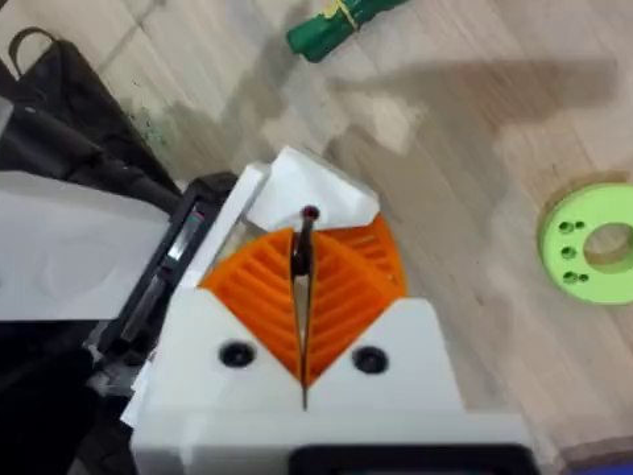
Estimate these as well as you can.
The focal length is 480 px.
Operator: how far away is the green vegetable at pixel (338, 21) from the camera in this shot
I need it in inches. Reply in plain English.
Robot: It's about 13.6in away.
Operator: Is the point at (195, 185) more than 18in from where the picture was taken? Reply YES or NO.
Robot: NO
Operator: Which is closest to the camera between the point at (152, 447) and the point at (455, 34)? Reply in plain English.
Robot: It looks like the point at (152, 447) is nearer.
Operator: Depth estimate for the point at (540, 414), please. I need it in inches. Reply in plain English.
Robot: The point at (540, 414) sits about 16.4in away.
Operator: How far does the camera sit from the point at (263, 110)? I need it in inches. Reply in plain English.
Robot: The depth is 15.4in.
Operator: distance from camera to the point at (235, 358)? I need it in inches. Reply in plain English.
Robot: 4.7in.
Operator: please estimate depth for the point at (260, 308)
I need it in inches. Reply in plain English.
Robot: It's roughly 5.4in from the lens.
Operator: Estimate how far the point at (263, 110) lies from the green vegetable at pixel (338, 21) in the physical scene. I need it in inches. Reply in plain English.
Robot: Close to 3.5in.
